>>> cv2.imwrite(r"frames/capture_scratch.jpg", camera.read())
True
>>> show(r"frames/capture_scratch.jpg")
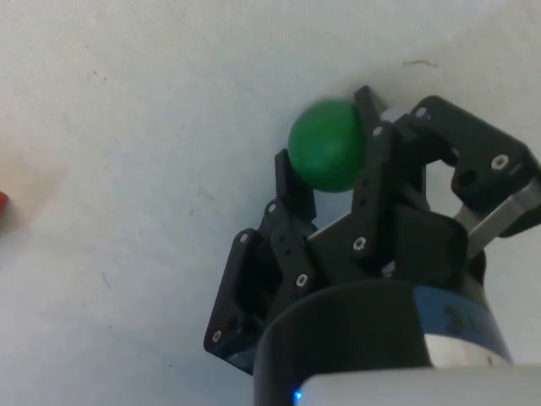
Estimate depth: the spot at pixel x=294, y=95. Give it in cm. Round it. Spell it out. Twenty-five centimetres.
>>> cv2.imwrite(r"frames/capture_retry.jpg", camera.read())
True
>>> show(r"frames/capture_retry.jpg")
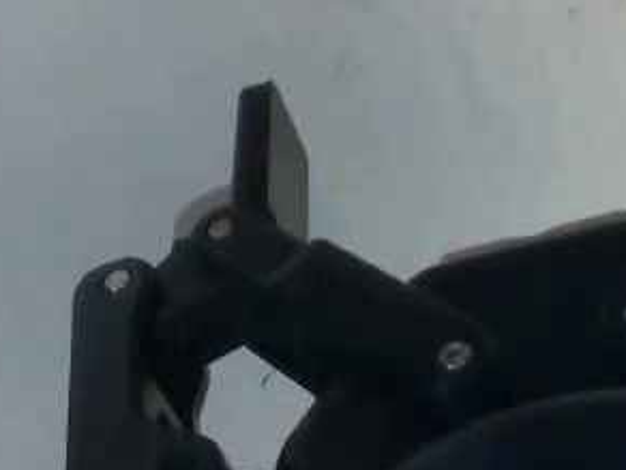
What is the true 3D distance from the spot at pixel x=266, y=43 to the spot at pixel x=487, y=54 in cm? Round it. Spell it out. Eight centimetres.
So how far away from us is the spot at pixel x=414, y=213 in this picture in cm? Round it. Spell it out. Fifty-one centimetres.
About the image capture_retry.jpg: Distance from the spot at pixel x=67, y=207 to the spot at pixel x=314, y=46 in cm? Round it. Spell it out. Thirteen centimetres.
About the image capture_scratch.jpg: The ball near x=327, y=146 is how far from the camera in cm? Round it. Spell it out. Twenty-four centimetres.
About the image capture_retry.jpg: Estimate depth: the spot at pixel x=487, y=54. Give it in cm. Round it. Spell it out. Forty-six centimetres.
